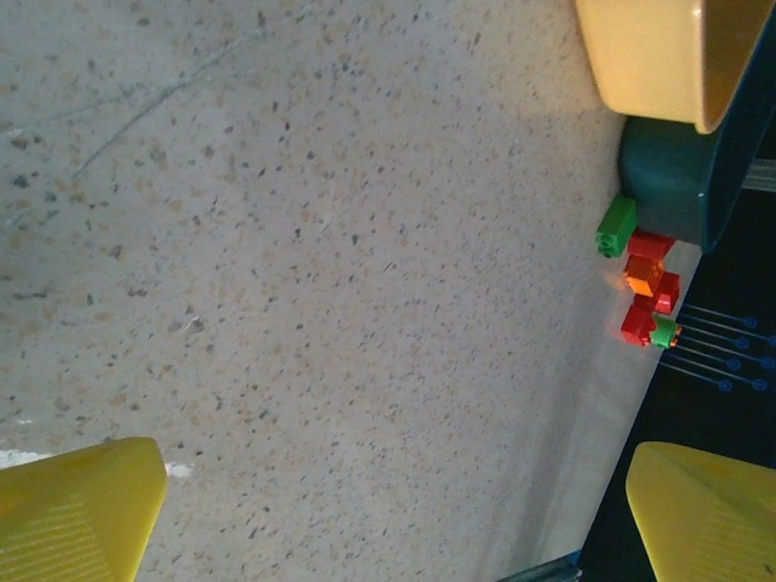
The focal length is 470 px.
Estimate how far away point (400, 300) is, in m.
0.216
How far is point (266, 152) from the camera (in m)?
0.146
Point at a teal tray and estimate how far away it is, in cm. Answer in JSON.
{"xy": [679, 182], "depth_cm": 33.4}
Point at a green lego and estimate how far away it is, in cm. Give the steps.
Position in the image: (617, 226)
Edges: (603, 255), (631, 198)
Size in the image = sqrt((631 - 603)^2 + (255 - 198)^2) = 64 px
Actual size: about 5.0 cm
Depth = focal length * actual size / size in the image = 470 * 5.0 / 64 = 36.7 cm
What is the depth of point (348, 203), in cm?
17.7
